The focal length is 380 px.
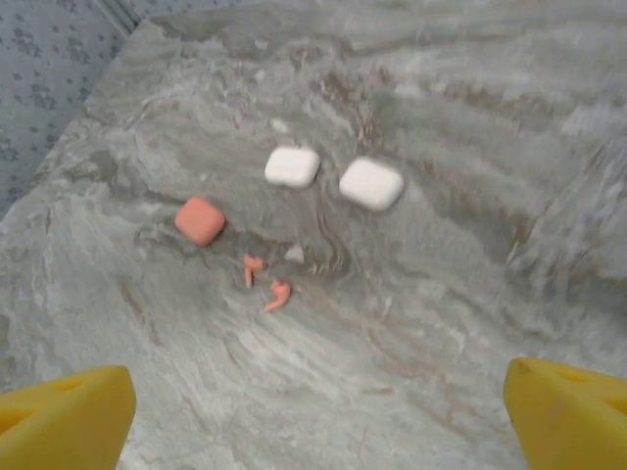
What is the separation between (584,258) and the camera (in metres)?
0.28

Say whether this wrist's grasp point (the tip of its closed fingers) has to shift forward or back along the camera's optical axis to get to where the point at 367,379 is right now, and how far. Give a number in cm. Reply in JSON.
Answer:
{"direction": "forward", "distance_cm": 20.8}

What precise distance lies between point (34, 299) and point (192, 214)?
0.835ft

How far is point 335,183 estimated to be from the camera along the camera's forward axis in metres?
0.40

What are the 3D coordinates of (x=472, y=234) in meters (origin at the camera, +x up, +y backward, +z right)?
(0.001, -0.324, 0.134)

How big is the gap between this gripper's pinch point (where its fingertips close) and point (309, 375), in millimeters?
240

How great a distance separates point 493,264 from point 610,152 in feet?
0.45

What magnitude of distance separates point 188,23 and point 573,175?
65.7 centimetres

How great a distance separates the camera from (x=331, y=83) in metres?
0.47

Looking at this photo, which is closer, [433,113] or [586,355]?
[586,355]

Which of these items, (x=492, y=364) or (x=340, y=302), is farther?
(x=340, y=302)

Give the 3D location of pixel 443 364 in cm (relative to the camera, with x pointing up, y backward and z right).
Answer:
(-9.8, -28.7, 9.7)

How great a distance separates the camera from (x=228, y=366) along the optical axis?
34.8 cm

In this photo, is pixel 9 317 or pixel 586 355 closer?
pixel 586 355

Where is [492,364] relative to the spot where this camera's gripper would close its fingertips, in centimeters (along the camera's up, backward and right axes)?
(-5.8, -18.2, 12.8)

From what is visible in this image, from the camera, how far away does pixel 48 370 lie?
0.42 m

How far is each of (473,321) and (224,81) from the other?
46.4 cm

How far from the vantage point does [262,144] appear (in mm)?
465

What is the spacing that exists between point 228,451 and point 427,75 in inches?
16.56

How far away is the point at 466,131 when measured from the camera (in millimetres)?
371

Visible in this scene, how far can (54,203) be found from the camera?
1.862 ft

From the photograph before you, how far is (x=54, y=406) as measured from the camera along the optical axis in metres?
0.07

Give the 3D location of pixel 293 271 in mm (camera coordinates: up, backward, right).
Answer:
(-35, -369, -21)

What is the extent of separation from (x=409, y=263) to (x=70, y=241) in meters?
0.45

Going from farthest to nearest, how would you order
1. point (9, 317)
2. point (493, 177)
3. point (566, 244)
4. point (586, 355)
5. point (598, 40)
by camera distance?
1. point (9, 317)
2. point (598, 40)
3. point (493, 177)
4. point (566, 244)
5. point (586, 355)

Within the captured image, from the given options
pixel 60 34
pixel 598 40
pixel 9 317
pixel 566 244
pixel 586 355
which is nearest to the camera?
pixel 586 355

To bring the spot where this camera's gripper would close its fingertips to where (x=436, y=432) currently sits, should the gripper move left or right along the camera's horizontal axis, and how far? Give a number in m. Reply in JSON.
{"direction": "right", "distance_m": 0.085}
